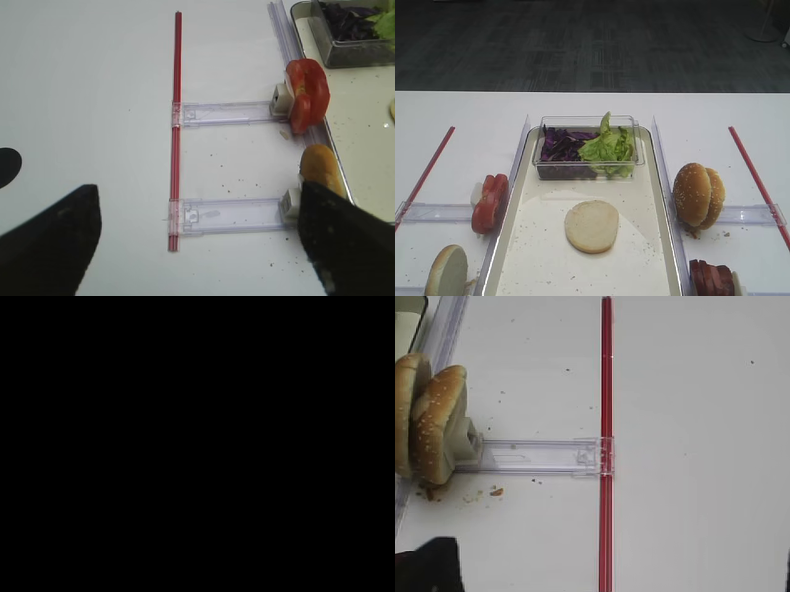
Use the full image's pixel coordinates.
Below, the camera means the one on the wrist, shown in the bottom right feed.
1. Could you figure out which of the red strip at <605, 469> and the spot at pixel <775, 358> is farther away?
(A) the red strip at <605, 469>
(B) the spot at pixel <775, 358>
B
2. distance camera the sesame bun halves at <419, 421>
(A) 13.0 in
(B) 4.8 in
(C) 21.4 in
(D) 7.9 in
A
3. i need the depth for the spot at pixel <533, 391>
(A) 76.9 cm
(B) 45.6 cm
B
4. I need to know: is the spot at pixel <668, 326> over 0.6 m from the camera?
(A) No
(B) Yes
A
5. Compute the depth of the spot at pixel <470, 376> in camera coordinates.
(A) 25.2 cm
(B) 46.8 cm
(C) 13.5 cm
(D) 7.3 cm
B
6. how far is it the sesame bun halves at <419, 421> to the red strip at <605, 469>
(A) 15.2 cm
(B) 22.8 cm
A
